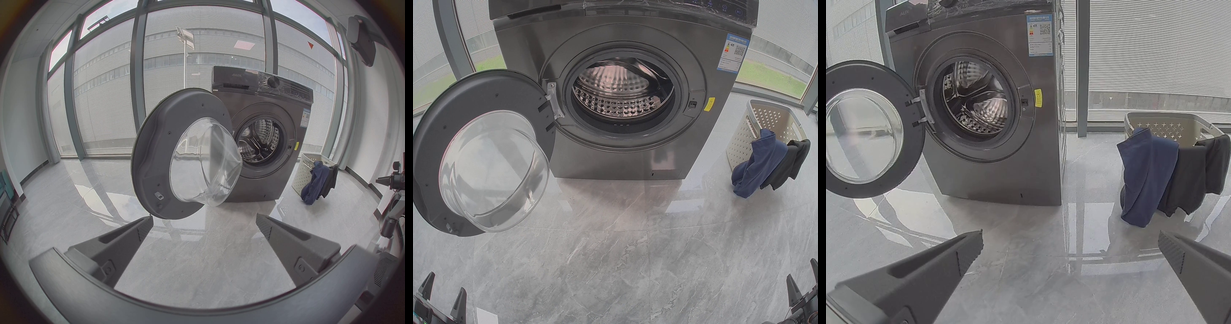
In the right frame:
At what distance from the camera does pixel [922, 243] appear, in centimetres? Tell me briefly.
From where the picture was taken, pixel [922, 243] is about 72.9 cm away.
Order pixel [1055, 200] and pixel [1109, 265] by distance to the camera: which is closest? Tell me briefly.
In the comparison between pixel [1055, 200] and pixel [1109, 265], the closer to the camera is pixel [1109, 265].
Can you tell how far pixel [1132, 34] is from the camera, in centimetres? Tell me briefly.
From the lens, pixel [1132, 34] is about 93.1 cm away.
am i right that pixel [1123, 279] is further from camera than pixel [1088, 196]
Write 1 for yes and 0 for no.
0
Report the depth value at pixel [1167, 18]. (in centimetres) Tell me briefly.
Looking through the camera, pixel [1167, 18] is about 79.5 cm away.
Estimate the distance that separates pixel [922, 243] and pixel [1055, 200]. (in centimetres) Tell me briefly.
A string stretched from pixel [922, 243] to pixel [1055, 200] would measure 57.9 cm.
